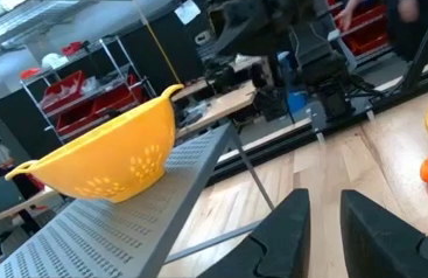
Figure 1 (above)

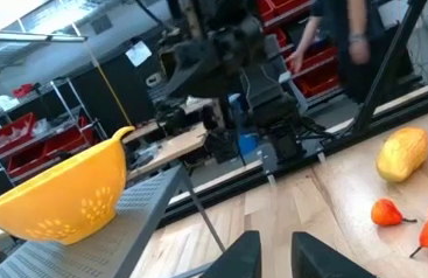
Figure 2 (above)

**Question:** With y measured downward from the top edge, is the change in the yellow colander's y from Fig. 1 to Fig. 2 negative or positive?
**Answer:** positive

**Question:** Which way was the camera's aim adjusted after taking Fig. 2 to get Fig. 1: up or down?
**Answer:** down

